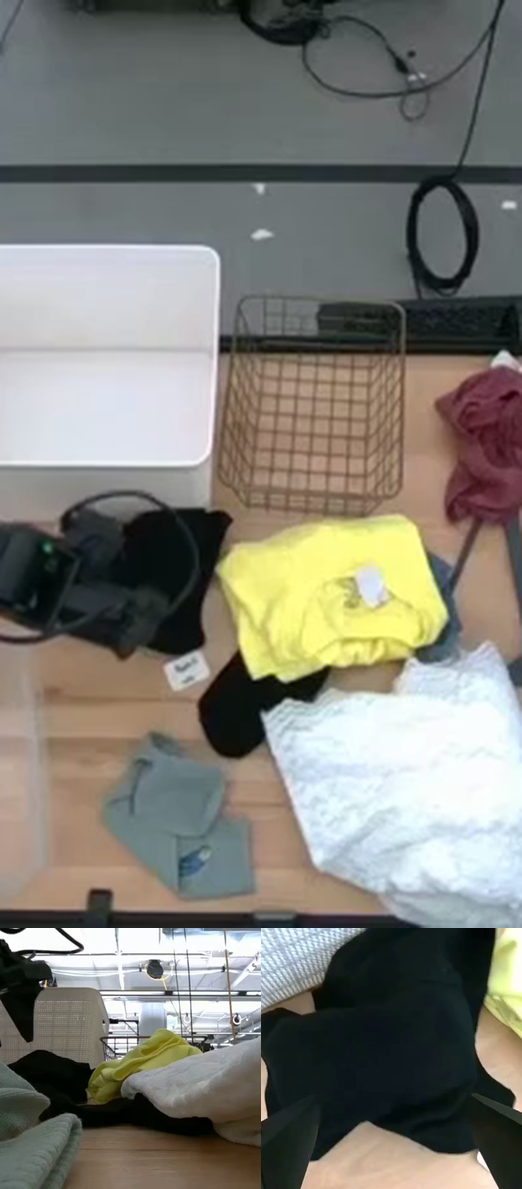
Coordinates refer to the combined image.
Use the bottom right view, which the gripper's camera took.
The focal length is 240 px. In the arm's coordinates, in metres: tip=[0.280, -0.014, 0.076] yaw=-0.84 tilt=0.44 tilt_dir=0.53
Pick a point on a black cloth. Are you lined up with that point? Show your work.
Black cloth: at (382, 1052)
Going straight down, the gripper lands at: (379, 1095)
Error right in the picture ≈ 0.002 m
Error up in the picture ≈ 0.029 m
Picture right, in the arm's axes = (cos(yaw), sin(yaw)) = (cos(-0.84), sin(-0.84)) = (0.667, -0.745)
Picture up, in the arm's axes = (-sin(yaw), cos(yaw)) = (0.745, 0.667)
Move = error right × picture right + error up × picture up = 0.002 × (0.667, -0.745) + 0.029 × (0.745, 0.667) = (0.023, 0.018) m
Target = tip + move = (0.280, -0.014) + (0.023, 0.018) = (0.303, 0.004) m
Distance to move = √(0.023² + 0.018²) = 0.029 m
Lined up (within 0.02 m)? 0.029 ≥ 0.02, so no
